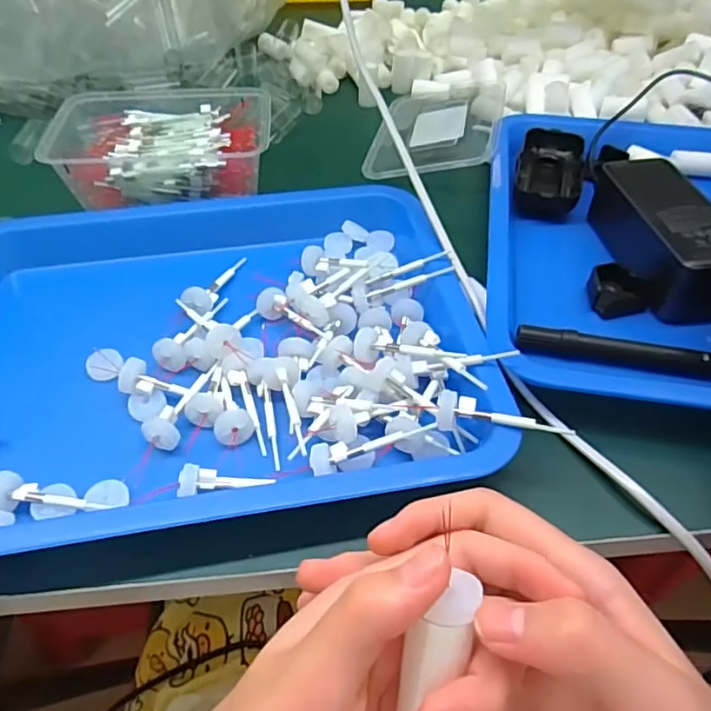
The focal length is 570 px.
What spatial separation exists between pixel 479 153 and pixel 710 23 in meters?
0.343

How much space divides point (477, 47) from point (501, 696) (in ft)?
2.153

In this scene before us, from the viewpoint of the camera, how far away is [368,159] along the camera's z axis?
52.8 centimetres

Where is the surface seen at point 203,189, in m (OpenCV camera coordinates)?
(-0.119, -0.130, 0.450)

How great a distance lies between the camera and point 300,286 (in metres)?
0.371

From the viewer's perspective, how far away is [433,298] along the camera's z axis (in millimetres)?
374

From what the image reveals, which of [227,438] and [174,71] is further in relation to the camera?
[174,71]

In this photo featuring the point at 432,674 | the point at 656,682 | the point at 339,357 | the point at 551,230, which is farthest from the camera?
the point at 551,230

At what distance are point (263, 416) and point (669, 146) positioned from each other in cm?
43.1

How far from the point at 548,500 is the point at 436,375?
92mm

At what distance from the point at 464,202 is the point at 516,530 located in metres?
0.333

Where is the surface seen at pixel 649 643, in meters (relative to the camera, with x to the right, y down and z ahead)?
(0.086, 0.084, 0.167)

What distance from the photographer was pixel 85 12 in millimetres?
551

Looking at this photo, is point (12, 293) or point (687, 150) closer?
point (12, 293)

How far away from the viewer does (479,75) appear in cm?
60.7

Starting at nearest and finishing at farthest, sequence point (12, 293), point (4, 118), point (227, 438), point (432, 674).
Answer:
1. point (432, 674)
2. point (227, 438)
3. point (12, 293)
4. point (4, 118)

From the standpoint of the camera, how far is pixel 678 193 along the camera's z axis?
0.404 m

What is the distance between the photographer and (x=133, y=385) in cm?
32.7

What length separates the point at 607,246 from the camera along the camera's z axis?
1.463 ft

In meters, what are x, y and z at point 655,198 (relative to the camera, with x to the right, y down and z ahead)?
(0.207, -0.108, 0.394)

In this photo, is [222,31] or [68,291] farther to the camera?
[222,31]

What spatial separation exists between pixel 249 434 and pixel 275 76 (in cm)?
48.6

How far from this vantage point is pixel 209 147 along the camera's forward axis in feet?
1.488
